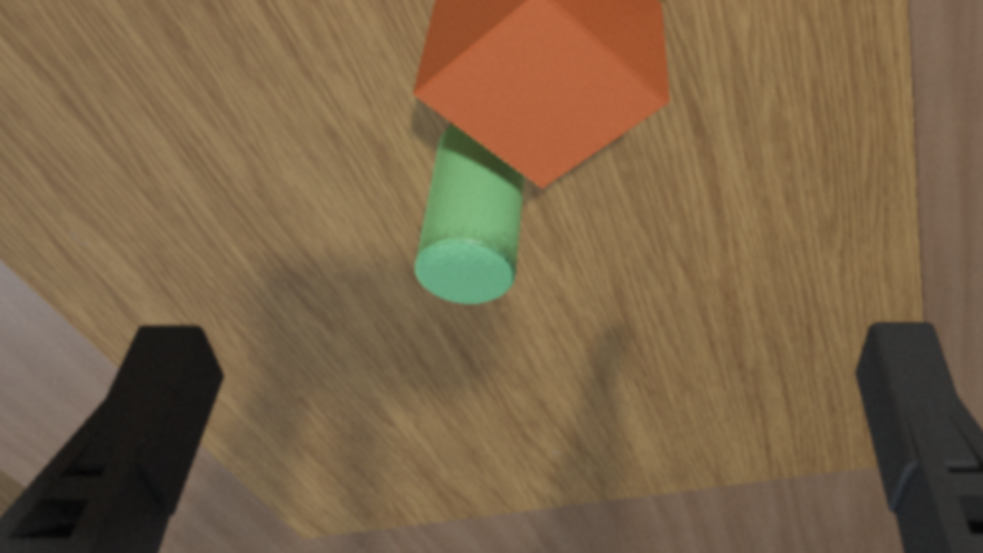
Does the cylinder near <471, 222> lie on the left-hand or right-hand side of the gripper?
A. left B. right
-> A.
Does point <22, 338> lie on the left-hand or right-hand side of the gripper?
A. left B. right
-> A.
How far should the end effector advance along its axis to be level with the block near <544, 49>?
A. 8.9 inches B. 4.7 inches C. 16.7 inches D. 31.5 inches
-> B.
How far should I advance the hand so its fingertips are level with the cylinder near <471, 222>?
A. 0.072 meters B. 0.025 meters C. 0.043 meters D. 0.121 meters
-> D.
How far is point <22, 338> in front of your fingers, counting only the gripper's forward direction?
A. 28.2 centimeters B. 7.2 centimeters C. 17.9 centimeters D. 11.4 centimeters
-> C.
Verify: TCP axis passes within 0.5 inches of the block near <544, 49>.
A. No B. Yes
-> A.
